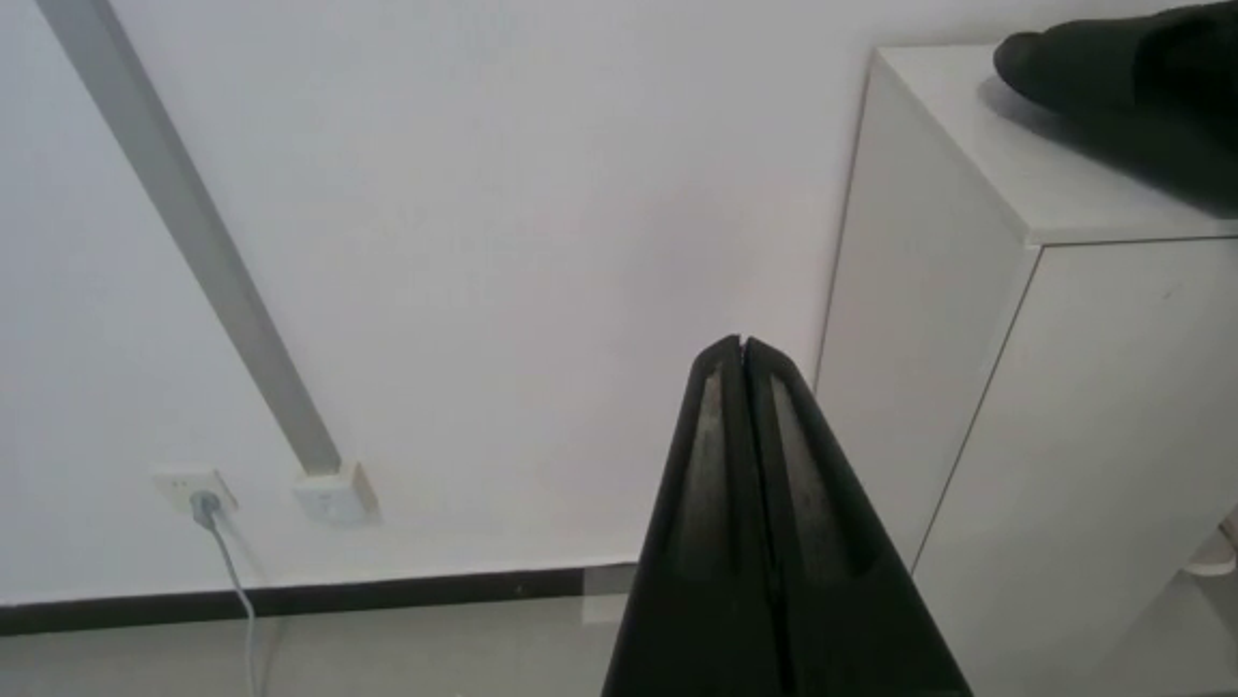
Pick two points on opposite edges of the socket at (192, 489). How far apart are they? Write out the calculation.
Actual size ≈ 7.5 cm
Edge pixels: (157, 489), (226, 489)
Size in pixels = 226 - 157 = 69 px
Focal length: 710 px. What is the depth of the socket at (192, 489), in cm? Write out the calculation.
Distance from the camera = focal length × actual size / size in pixels = 710 × 7.5 / 69 = 77.2 cm
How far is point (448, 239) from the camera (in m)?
0.616
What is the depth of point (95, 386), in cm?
69.9
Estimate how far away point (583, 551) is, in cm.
93.5
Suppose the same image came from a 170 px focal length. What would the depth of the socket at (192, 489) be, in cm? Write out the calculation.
Distance from the camera = focal length × actual size / size in pixels = 170 × 7.5 / 69 = 18.5 cm
